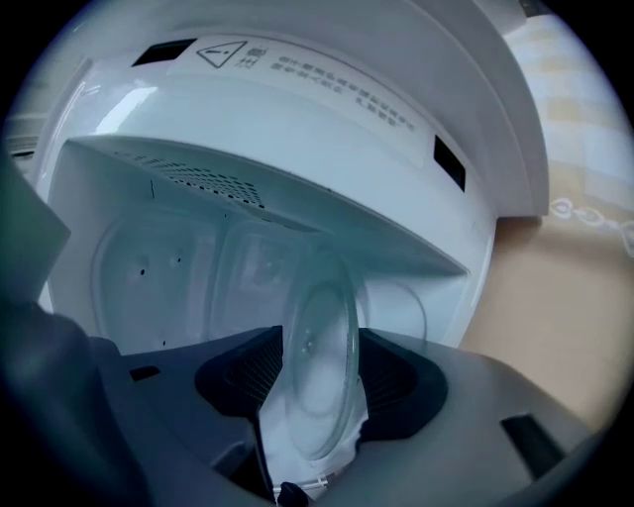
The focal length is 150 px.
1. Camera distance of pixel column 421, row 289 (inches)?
Approximately 2.9 in.
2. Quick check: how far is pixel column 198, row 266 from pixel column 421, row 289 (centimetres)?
Roughly 26.9 cm.
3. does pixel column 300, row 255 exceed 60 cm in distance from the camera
No.
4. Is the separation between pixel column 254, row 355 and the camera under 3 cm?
No.
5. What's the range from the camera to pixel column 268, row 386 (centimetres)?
Looks like 7.0 cm.
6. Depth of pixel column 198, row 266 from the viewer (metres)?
Maybe 0.194 m.
